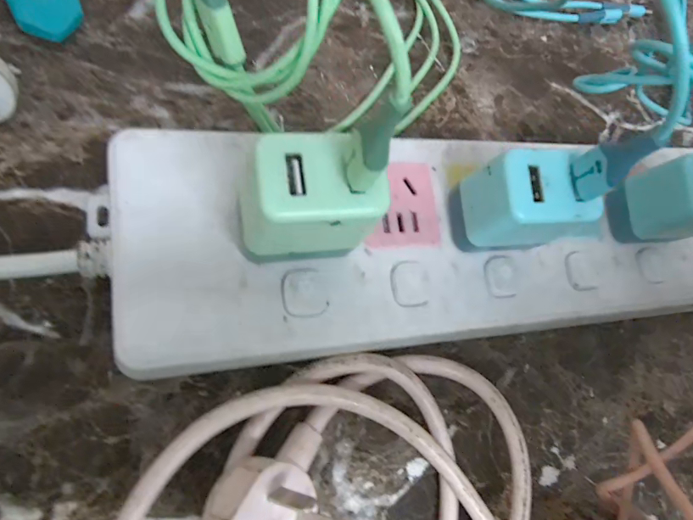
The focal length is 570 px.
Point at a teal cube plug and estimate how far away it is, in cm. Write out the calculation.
Pixel: (522, 209)
Edge pixels: (461, 206), (574, 190)
Size in the image = √((574 - 461)² + (206 - 190)²) = 114 px
Physical size ≈ 4.1 cm
Distance = focal length · physical size / size in the image = 570 · 4.1 / 114 = 20.5 cm
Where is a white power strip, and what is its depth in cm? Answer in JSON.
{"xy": [206, 308], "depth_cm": 18.7}
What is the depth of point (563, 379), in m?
0.27
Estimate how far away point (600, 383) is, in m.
0.28
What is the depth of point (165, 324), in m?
0.18
